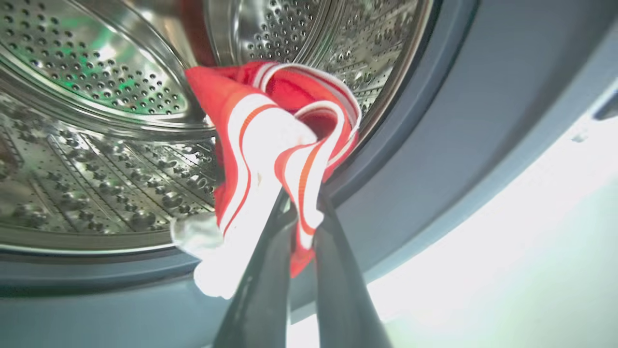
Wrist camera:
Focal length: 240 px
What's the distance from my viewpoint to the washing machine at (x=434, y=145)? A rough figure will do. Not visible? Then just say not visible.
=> 153 mm
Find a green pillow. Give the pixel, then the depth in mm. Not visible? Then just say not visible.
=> not visible
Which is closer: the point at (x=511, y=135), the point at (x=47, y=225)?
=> the point at (x=511, y=135)
